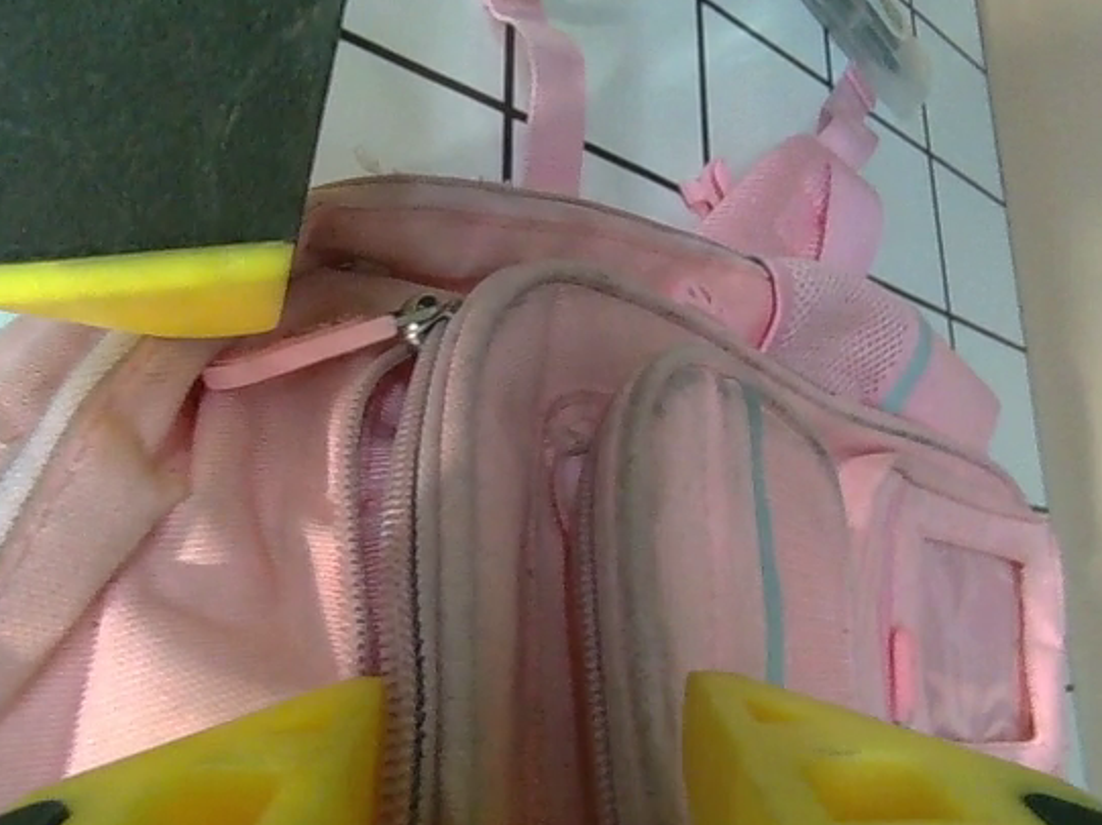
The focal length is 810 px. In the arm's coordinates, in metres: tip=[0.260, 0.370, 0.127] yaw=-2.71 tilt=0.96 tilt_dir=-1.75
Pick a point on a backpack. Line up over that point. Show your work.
Backpack: pixel (108, 544)
Going straight down, the gripper lands at: (484, 712)
Offset right in the image ≈ -0.035 m
Offset up in the image ≈ 0.025 m
Image right, in the arm's axes = (cos(yaw), sin(yaw)) = (cos(-2.71), sin(-2.71)) = (-0.908, -0.418)
Image up, in the arm's axes = (-sin(yaw), cos(yaw)) = (0.418, -0.908)
Move = offset right · image right + offset up · image up = -0.035 · (-0.908, -0.418) + 0.025 · (0.418, -0.908) = (0.042, -0.008) m
Goal = tip + move = (0.260, 0.370) + (0.042, -0.008) = (0.302, 0.362) m
Length of the move = √(0.042² + (-0.008)²) = 0.043 m
Already lined up (within 0.02 m)? 0.043 ≥ 0.02, so no
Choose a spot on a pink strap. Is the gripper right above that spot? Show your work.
Pink strap: pixel (557, 80)
Going straight down, the gripper lands at: (484, 712)
Offset right in the image ≈ 0.099 m
Offset up in the image ≈ 0.199 m
Image right, in the arm's axes = (cos(yaw), sin(yaw)) = (cos(-2.71), sin(-2.71)) = (-0.908, -0.418)
Image up, in the arm's axes = (-sin(yaw), cos(yaw)) = (0.418, -0.908)
Move = offset right · image right + offset up · image up = 0.099 · (-0.908, -0.418) + 0.199 · (0.418, -0.908) = (-0.007, -0.222) m
Goal = tip + move = (0.260, 0.370) + (-0.007, -0.222) = (0.253, 0.148) m
Length of the move = √((-0.007)² + (-0.222)²) = 0.222 m
Lined up (within 0.02 m)? 0.222 ≥ 0.02, so no
